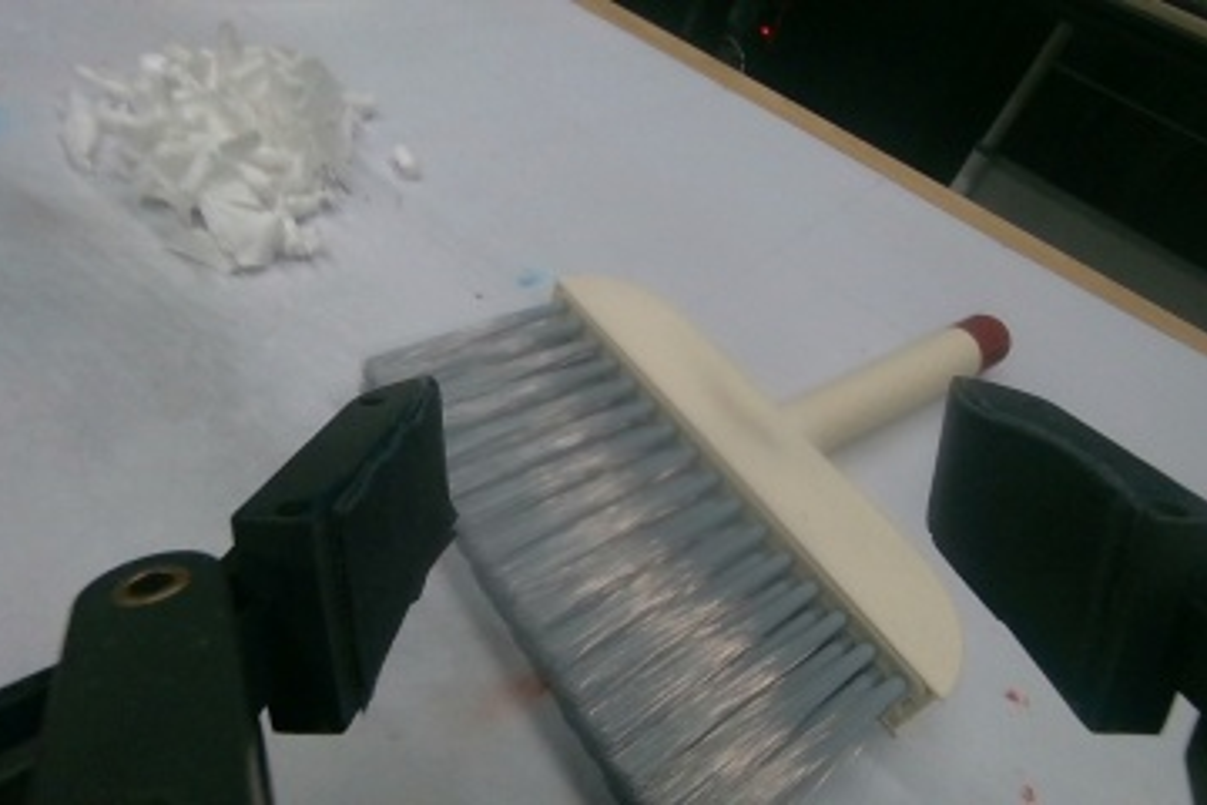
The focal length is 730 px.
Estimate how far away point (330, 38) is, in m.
0.362
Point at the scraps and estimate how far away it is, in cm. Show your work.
Location: (233, 142)
Edges: (74, 89), (337, 190)
Apparent size = √((337 - 74)² + (190 - 89)²) = 282 px
Real size ≈ 10.7 cm
Depth = focal length · real size / apparent size = 730 · 10.7 / 282 = 27.7 cm
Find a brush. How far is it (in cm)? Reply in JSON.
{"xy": [712, 504], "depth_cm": 19.8}
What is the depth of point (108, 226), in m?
0.226
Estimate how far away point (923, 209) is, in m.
0.421
